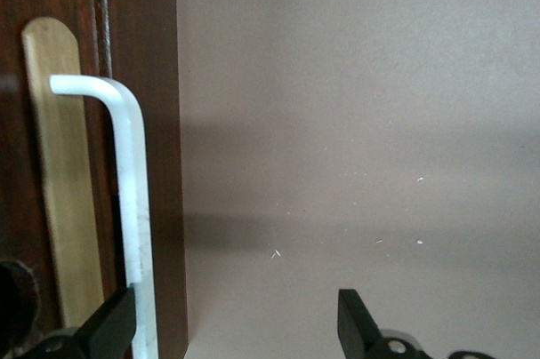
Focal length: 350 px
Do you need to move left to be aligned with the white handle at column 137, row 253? Yes.
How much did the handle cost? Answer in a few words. Can't tell from the photo.
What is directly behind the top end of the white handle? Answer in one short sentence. A tan strip with a rounded top is behind the top end of the white handle.
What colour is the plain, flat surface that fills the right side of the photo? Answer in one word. Grey
